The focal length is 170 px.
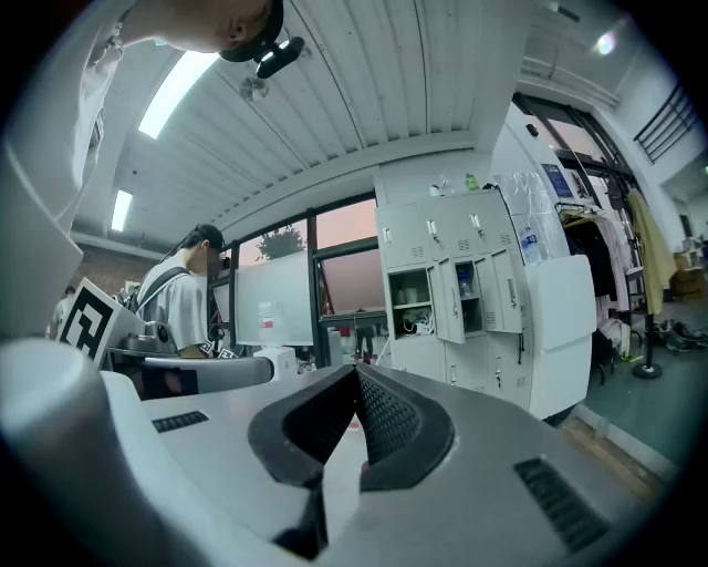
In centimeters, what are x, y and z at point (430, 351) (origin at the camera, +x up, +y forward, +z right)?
(-41.2, 88.5, 44.0)

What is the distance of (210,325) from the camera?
2.576m

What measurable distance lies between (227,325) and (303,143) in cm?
295.0

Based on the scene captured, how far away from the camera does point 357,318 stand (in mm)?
1767

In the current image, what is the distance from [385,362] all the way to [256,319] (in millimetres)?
1917

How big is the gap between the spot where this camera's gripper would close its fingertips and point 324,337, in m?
1.985

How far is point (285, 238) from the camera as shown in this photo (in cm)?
229.5

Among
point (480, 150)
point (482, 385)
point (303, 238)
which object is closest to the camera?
point (482, 385)

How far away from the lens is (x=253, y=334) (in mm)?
2238

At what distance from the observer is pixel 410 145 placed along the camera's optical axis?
1472 mm

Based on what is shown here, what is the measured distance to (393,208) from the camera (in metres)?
1.075

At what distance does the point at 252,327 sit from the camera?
2.258m

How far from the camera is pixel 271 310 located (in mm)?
1445

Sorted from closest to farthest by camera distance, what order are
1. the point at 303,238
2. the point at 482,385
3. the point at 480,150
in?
the point at 482,385, the point at 480,150, the point at 303,238

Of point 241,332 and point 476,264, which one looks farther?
point 241,332

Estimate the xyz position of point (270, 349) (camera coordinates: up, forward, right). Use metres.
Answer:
(-0.623, 1.365, -0.773)

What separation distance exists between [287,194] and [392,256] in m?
1.700

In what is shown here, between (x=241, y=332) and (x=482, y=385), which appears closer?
(x=482, y=385)

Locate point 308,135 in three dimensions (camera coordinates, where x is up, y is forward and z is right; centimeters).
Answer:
(148.2, 135.5, -48.2)

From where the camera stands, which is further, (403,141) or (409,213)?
(403,141)

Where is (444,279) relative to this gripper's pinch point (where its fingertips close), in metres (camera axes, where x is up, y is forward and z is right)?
(0.060, 0.698, 0.465)

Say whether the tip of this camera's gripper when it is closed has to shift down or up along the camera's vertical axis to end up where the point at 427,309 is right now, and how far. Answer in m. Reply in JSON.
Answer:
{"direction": "down", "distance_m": 0.140}

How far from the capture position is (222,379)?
0.309ft

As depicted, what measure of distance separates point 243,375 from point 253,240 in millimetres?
3013

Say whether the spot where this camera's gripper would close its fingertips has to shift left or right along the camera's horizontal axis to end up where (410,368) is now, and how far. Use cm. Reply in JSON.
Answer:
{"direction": "right", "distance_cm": 33.8}

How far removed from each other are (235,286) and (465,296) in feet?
10.291

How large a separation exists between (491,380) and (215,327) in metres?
3.896
